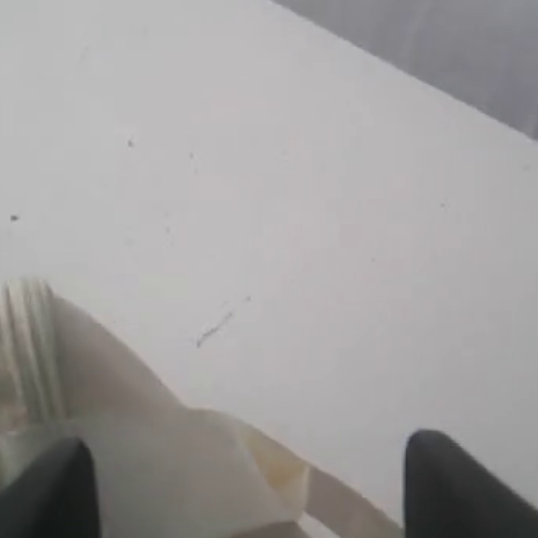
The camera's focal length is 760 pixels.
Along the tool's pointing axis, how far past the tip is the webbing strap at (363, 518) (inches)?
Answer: 6.9 inches
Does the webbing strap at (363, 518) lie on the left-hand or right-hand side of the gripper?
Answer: Right
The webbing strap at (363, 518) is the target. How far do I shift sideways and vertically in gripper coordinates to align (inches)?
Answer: 2.2 inches right, 5.3 inches down
